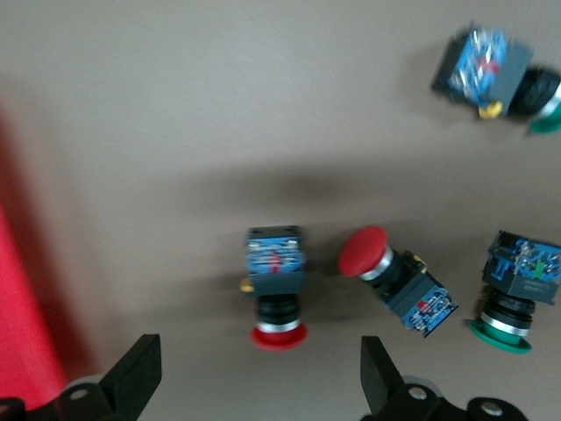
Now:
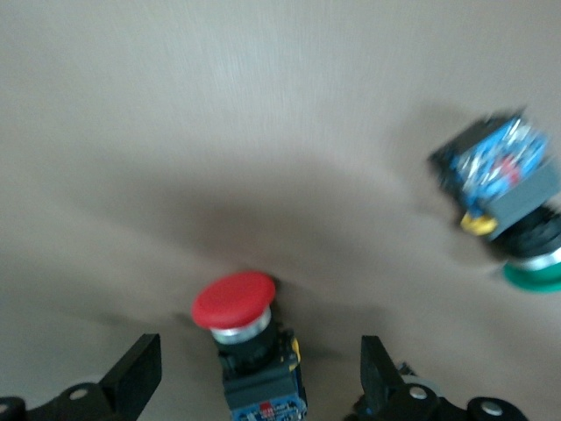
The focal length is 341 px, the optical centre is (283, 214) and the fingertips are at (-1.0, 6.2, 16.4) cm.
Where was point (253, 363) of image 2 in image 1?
[399, 281]
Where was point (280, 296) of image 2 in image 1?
[391, 233]
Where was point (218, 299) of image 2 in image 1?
[354, 255]
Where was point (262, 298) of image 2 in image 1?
[380, 241]
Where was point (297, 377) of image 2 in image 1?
[430, 276]
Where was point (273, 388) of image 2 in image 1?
[420, 289]
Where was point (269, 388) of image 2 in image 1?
[417, 291]
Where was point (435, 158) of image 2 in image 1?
[435, 87]
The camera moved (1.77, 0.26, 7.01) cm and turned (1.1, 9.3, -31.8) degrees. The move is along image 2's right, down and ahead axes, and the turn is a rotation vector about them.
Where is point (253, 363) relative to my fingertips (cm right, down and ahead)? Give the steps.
Same point in image 1: (399, 281)
Lens distortion: small
Corrected for the turn = (399, 281) rotated by (-1.1, -9.3, 31.8) degrees = (291, 321)
Disparity in y = 321 − 363 = -42 px
Pixels from centre = 321 − 214 = 107 px
Depth = (focal length × move down − pixels from centre × move ahead) ÷ disparity = (341 × 0.26 − 107 × 7.01) ÷ (-42) = (88.66 − 750.07) ÷ (-42) = -661.41 ÷ (-42) = 15.7 cm
Right of the camera = (x − centre x) × depth ÷ focal length = (253 − 283) × 15.7 ÷ 341 = -1.4 cm
Down from the camera = (y − centre y) × depth ÷ focal length = (363 − 214) × 15.7 ÷ 341 = 6.9 cm
Offset = (right, down, depth) − fingertips = (-1.4, 6.9, 15.7) − (-1.0, 6.2, 16.4) = (-0.4, 0.7, -0.7) cm
Would the fingertips close on that exact spot? yes
